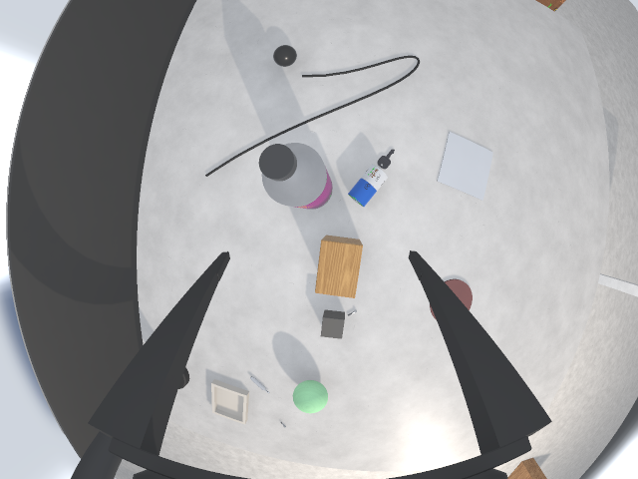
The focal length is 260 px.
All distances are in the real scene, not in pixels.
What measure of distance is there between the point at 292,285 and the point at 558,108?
2.301 feet

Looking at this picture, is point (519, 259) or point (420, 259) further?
point (519, 259)

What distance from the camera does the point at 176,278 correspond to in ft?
1.506

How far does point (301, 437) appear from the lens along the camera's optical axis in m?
0.470

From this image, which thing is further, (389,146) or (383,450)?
(383,450)

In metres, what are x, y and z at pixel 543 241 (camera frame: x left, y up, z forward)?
(-0.453, -0.005, 0.373)

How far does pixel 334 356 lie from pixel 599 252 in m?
0.693

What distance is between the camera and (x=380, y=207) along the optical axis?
405 mm

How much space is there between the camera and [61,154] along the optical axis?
27.4cm

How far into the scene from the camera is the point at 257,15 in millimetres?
389

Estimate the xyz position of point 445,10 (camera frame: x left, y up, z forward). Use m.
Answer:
(-0.273, 0.496, 0.344)

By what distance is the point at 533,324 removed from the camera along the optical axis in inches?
15.34

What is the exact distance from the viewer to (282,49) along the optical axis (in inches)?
13.88

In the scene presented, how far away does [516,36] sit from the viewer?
0.327 metres

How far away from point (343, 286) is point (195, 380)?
44.0 centimetres

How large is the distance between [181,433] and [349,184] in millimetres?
2182

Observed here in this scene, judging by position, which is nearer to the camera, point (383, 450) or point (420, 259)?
point (420, 259)
